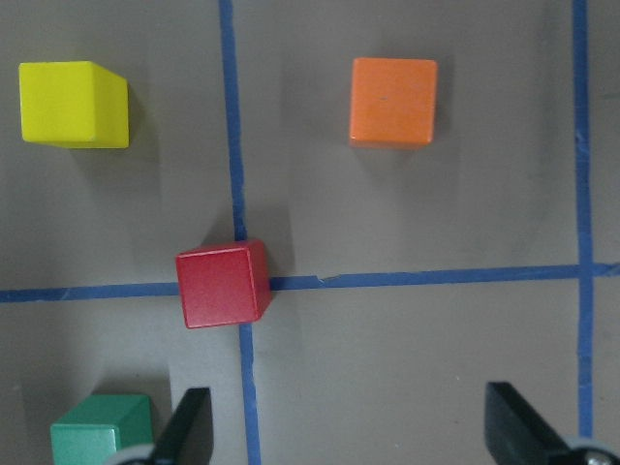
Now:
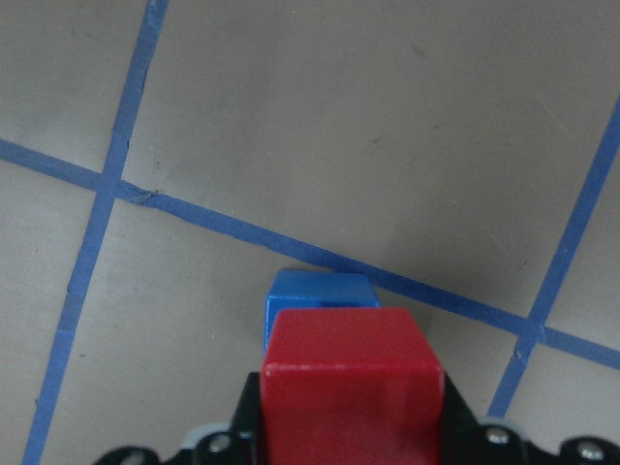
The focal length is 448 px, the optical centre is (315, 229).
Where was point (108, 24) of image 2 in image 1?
[552, 162]
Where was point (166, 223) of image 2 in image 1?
out of view
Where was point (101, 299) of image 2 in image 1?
[604, 353]
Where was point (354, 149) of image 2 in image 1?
out of view
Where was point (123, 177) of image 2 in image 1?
[594, 261]
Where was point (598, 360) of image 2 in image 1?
out of view
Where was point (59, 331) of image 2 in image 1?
[580, 387]
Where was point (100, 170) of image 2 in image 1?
[576, 262]
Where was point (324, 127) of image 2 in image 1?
out of view
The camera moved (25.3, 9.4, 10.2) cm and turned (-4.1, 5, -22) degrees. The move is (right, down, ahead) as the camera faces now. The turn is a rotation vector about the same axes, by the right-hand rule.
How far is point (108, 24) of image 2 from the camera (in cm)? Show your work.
Same point in image 1: (552, 162)
Lens distortion: small
Corrected for the turn = (552, 162) rotated by (4.1, -5, 22) degrees = (519, 217)
Disparity in x = 519 - 108 = 411 px
Pixels from centre = 519 - 315 = 204 px
Depth = (focal length * move right - pixels from centre * move ahead) / disparity = (448 * 25.3 - 204 * 10.2) / 411 = (11334.4 - 2080.8) / 411 = 9253.6 / 411 = 22.5 cm
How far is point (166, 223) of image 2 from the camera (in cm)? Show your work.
Same point in image 1: out of view, so can't triangulate
Estimated depth ~ 23.7 cm
